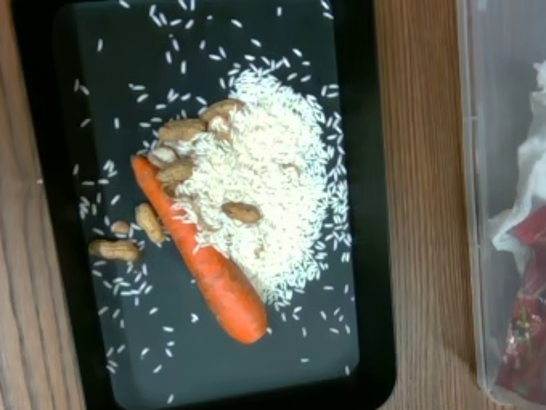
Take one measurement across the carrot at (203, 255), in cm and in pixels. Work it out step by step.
Physical size ≈ 12.8 cm
Edge pixels: (137, 156), (258, 338)
Size in the image = √((258 - 137)² + (338 - 156)²) = 219 px
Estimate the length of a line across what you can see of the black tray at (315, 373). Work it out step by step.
Physical size ≈ 20.5 cm
Edge pixels: (53, 226), (384, 201)
Size in the image = √((384 - 53)² + (226 - 201)²) = 332 px
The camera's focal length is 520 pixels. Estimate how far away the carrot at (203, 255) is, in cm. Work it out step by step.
Depth = focal length × physical size / size in the image = 520 × 12.8 / 219 = 30.4 cm
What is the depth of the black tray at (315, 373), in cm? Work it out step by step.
Depth = focal length × physical size / size in the image = 520 × 20.5 / 332 = 32.1 cm
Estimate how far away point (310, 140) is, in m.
0.321
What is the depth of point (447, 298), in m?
0.362
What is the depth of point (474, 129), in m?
0.336
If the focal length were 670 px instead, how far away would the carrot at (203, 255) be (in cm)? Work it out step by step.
Depth = focal length × physical size / size in the image = 670 × 12.8 / 219 = 39.2 cm
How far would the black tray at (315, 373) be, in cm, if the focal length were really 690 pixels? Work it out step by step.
Depth = focal length × physical size / size in the image = 690 × 20.5 / 332 = 42.6 cm
